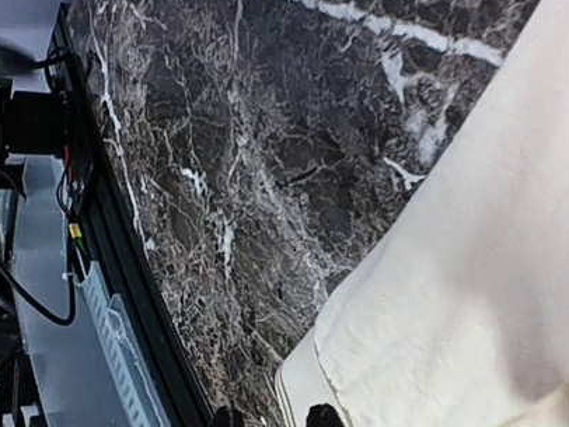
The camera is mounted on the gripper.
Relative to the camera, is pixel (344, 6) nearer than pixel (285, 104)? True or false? true
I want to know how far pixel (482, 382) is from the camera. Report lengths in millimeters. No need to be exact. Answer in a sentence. Looking through the camera, pixel (482, 382) is about 121 millimetres away.
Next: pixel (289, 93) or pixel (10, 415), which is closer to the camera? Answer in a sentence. Looking at pixel (289, 93) and pixel (10, 415), the camera sits closer to pixel (289, 93).
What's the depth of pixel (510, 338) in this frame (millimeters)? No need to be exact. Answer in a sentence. The camera is separated from pixel (510, 338) by 117 millimetres.
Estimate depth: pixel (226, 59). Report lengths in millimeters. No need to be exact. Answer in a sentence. Seen from the camera, pixel (226, 59) lies at a depth of 240 millimetres.
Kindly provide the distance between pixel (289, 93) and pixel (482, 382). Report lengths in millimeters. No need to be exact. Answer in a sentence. Going straight from pixel (289, 93) to pixel (482, 382) covers 139 millimetres.
